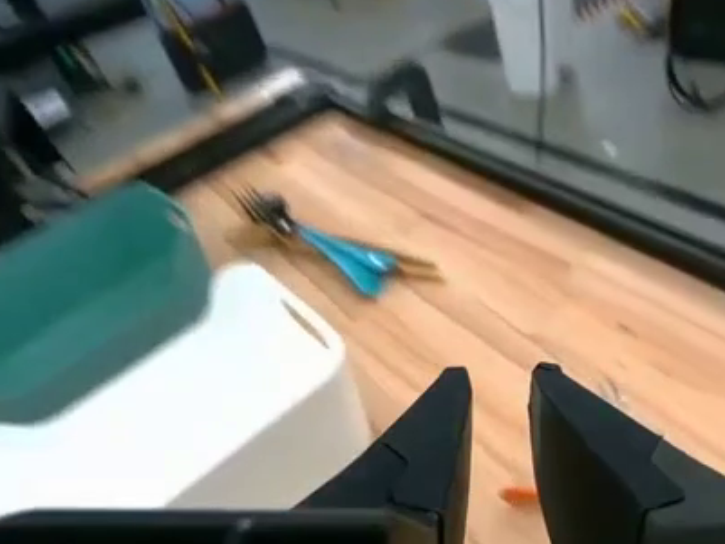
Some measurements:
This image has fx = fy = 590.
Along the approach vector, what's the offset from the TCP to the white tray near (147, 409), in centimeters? The fingertips would draw even with the white tray after a forward move of 21.8 cm.
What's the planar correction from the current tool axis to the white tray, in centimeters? Lining up the fingers on the white tray means moving them 20.1 cm to the left and 14.4 cm down.
